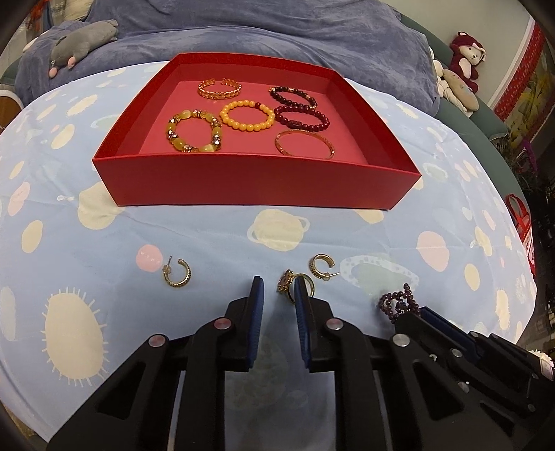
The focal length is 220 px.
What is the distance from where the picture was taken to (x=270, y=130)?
0.706ft

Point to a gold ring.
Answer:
[287,283]

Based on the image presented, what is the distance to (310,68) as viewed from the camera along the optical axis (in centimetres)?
26.4

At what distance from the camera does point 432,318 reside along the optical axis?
0.340 feet

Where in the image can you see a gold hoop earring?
[178, 275]

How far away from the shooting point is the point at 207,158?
113mm

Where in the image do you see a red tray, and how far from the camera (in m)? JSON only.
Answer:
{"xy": [242, 183], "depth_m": 0.135}

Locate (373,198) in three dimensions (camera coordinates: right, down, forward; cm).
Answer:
(7.8, -2.2, 16.6)

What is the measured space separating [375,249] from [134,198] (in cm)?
18.5

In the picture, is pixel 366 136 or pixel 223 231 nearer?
pixel 223 231

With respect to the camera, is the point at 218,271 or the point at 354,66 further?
the point at 354,66

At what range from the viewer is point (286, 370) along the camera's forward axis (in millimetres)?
105

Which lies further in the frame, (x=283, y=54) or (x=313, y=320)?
(x=283, y=54)

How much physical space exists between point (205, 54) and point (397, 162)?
28.3 cm

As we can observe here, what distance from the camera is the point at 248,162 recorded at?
4.74 inches

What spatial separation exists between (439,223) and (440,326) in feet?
0.485

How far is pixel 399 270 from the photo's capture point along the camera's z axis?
0.507ft

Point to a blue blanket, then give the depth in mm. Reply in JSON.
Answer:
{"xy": [278, 37], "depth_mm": 675}

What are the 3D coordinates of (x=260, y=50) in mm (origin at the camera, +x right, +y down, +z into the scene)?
(-63, -654, 622)

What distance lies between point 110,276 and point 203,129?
15.9 centimetres

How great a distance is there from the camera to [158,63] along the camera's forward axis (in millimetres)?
300

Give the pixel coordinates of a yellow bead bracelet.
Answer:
[248,115]

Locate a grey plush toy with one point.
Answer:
(82, 39)
